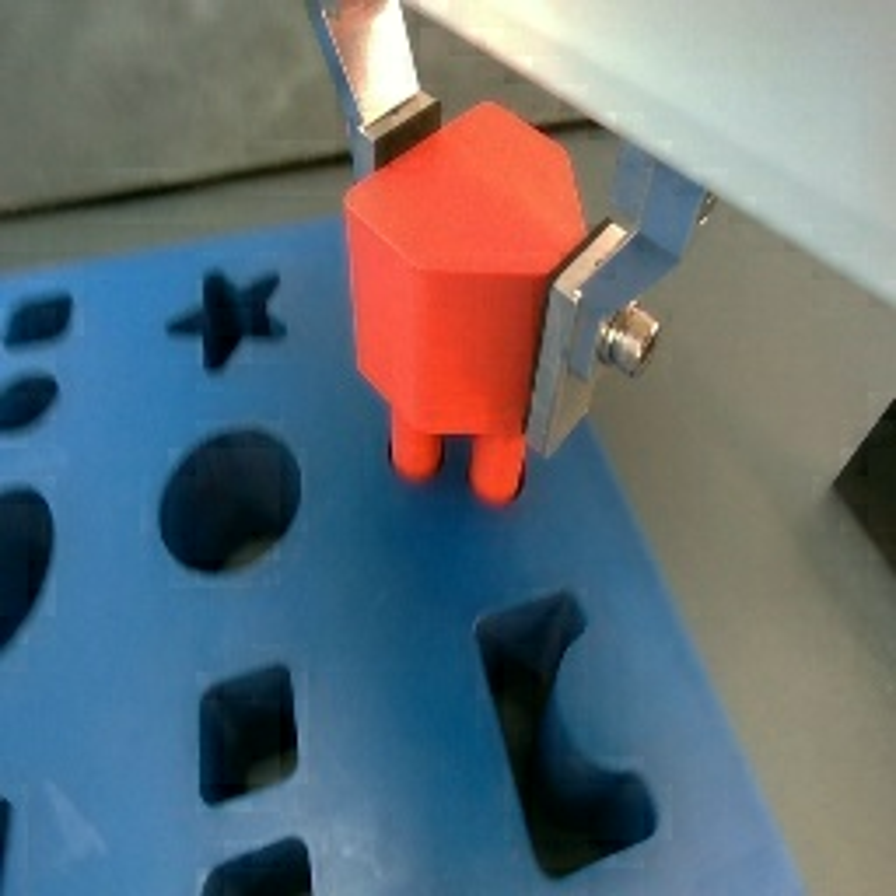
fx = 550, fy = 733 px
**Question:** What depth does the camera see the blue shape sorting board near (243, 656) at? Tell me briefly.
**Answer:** 143 mm from the camera.

